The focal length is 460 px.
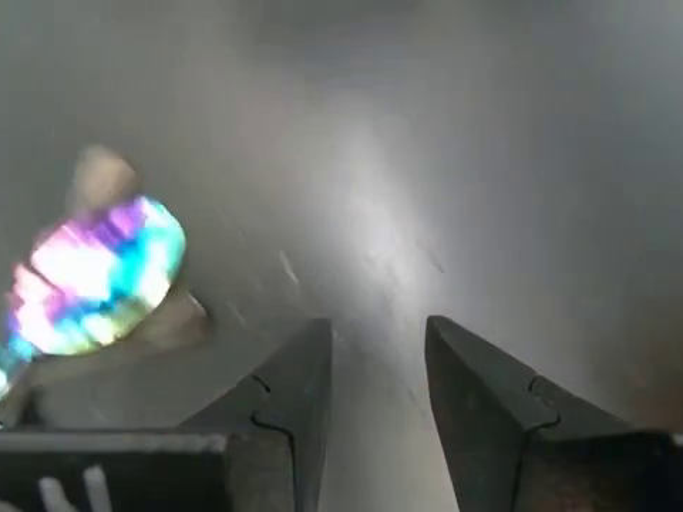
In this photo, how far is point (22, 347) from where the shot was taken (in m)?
0.182

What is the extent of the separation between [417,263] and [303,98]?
8.5 centimetres

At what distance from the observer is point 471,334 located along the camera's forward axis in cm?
9.5

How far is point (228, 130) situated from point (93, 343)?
10.1 cm

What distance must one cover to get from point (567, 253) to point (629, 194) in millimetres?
38

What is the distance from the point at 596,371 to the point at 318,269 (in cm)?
12.0

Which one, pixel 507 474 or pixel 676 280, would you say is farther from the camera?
pixel 676 280

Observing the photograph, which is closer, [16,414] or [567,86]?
[16,414]

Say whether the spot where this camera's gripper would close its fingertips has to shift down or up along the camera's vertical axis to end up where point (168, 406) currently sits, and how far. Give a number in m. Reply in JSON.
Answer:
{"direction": "down", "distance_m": 0.040}

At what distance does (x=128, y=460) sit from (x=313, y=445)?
4.6 cm

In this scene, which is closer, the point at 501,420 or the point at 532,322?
the point at 501,420

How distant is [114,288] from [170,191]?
4.5cm

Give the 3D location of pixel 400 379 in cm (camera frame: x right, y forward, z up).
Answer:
(2.3, 18.5, -4.9)

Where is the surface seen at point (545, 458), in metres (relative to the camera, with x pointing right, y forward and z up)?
(0.025, 0.056, -0.024)

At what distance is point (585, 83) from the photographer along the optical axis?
0.201 metres

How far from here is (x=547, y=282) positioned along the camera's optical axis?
7.51 inches

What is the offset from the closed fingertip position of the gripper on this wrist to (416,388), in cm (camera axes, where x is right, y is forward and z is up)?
(2.1, 7.6, -3.4)

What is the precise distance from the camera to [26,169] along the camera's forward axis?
191 millimetres

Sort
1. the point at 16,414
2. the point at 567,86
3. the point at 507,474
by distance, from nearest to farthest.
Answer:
1. the point at 507,474
2. the point at 16,414
3. the point at 567,86

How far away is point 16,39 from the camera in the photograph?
0.197 m

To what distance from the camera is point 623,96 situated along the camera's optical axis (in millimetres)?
201

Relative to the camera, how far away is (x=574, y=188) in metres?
0.196

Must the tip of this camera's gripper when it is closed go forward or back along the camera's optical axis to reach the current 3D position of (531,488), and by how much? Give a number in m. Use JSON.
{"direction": "back", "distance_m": 0.050}

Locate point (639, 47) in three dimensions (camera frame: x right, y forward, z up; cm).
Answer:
(13.0, 20.3, 9.1)

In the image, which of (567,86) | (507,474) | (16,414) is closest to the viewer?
(507,474)

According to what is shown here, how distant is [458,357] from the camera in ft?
0.269

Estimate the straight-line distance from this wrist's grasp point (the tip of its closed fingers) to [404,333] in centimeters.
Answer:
8.1
